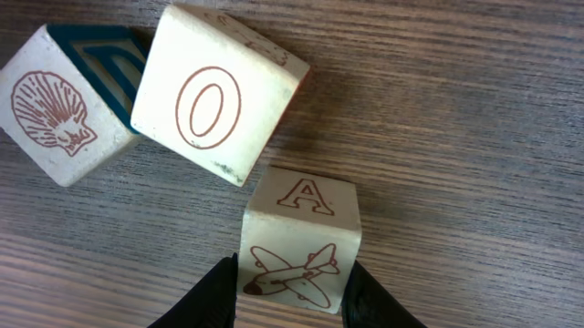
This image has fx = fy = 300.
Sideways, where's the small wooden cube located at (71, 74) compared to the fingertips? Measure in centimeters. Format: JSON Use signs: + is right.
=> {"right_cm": -4.8}
